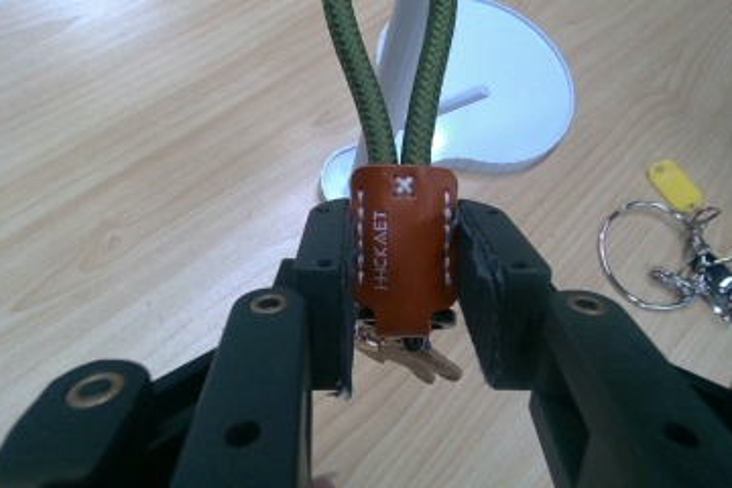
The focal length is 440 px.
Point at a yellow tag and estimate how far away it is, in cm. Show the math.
Location: (676, 188)
Endpoints: (656, 163), (693, 209)
Apparent size = √((693 − 656)² + (209 − 163)²) = 59 px
True size ≈ 4.8 cm
Distance from the camera = focal length × true size ÷ apparent size = 440 × 4.8 ÷ 59 = 35.8 cm
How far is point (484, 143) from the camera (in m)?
0.331
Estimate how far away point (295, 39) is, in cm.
34.8
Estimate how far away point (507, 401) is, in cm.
28.2
